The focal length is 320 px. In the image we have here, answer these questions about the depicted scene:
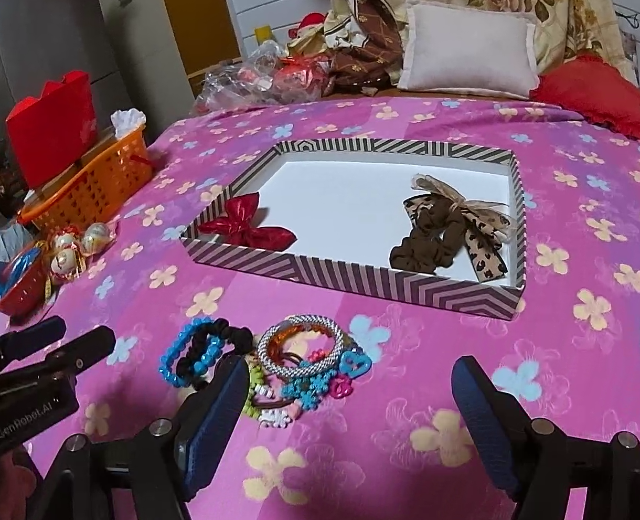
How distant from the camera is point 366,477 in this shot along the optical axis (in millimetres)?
157

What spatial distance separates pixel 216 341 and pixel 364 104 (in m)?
0.60

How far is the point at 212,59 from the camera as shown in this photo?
1195 mm

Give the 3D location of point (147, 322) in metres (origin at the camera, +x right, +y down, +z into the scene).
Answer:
(-0.181, 0.062, 0.299)

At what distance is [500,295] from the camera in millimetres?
195

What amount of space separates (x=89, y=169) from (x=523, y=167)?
2.299 ft

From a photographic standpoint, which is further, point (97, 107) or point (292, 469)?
point (97, 107)

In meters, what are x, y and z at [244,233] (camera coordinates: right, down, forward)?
(-0.079, -0.028, 0.331)

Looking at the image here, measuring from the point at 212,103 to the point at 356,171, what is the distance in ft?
2.25

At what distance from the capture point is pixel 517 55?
65.5cm

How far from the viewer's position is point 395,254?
265mm

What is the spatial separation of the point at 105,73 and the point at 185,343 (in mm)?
1441

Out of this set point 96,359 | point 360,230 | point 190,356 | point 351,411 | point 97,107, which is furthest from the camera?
point 97,107

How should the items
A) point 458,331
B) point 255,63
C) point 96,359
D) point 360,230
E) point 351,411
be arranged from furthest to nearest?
point 255,63, point 360,230, point 458,331, point 351,411, point 96,359

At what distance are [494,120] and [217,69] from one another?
80.6 centimetres

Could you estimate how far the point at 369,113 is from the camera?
588mm

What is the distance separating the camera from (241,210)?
0.36 m

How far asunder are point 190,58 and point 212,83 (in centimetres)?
64.0

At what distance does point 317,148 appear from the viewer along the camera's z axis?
445mm

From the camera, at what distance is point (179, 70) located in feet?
4.26

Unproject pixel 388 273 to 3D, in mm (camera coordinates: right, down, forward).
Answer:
(49, 9, 227)

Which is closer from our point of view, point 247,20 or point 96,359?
point 96,359

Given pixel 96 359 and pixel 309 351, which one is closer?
pixel 96 359
